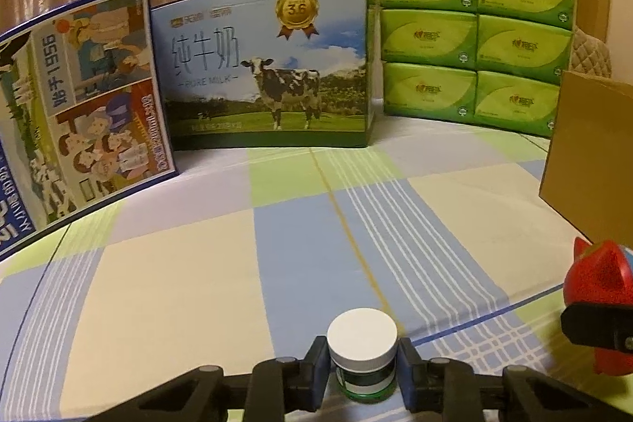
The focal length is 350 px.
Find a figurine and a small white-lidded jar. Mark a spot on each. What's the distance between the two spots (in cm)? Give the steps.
Figurine: pixel (610, 274), depth ≈ 12.1 cm
Small white-lidded jar: pixel (361, 338), depth ≈ 13.5 cm
Offset in the image plane ≈ 10.6 cm
Depth offset = 13.5 - 12.1 = 1.4 cm
Distance = √(offset in the image plane² + depth offset²) = √(10.6² + 1.4²) = 10.7 cm
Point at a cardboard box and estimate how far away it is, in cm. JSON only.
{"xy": [264, 63], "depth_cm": 33.1}
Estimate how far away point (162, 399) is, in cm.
7.6
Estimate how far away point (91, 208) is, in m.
0.295
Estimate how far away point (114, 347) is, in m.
0.178
